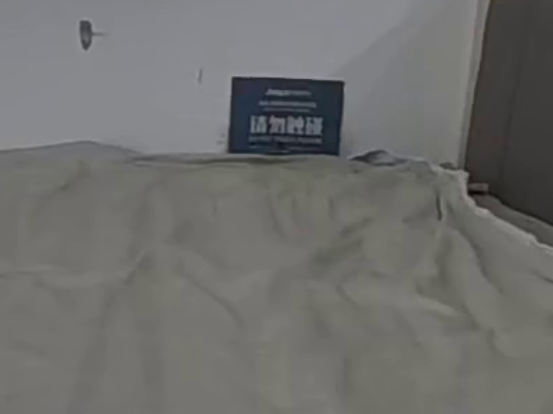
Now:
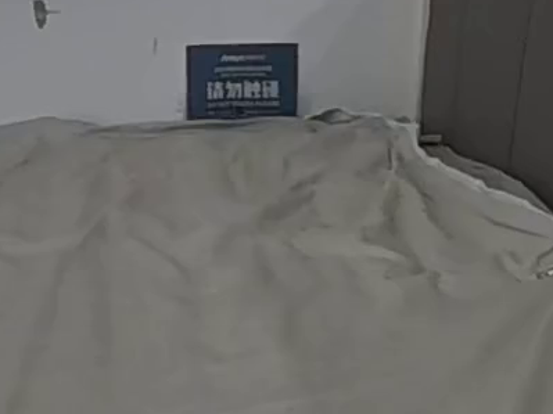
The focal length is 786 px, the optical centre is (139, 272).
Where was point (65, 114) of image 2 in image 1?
[105, 139]
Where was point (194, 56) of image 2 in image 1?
[239, 87]
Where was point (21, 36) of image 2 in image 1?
[63, 57]
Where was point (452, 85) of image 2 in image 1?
[502, 133]
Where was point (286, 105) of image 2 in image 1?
[328, 144]
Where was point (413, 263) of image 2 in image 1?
[468, 319]
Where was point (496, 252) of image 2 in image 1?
[550, 311]
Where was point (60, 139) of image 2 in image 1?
[100, 165]
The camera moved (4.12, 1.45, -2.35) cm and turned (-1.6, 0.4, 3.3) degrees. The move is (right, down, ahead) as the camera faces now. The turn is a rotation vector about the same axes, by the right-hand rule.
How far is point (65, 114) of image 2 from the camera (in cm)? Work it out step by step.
In image 1: (105, 139)
Lens distortion: small
With the camera's turn undone = (105, 139) rotated by (1.6, -0.4, -3.3) degrees = (91, 119)
Parallax in x = 91 - 65 = 26 px
Pixels from centre = 91 - 139 = -48 px
Depth = (focal length * move right - pixels from centre * move ahead) / parallax = (786 * 4.12 - (-48) * (-2.35)) / 26 = (3238.32 - 112.8) / 26 = 3125.52 / 26 = 120.2 cm
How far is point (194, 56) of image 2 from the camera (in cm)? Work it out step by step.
In image 1: (239, 87)
Lens distortion: too large to triangulate
Depth: about 119.1 cm
